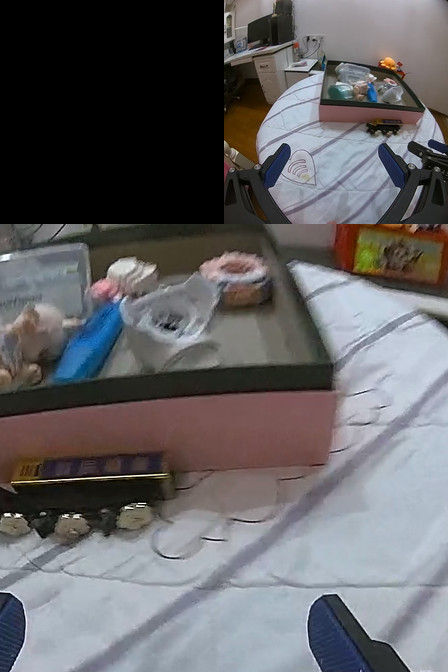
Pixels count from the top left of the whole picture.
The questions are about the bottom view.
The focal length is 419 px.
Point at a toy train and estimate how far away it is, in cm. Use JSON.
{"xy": [81, 501], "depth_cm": 19.1}
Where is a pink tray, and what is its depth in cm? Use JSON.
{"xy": [105, 426], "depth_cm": 18.4}
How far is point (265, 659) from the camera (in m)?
0.144
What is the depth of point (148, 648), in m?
0.154
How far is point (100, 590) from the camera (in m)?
0.173
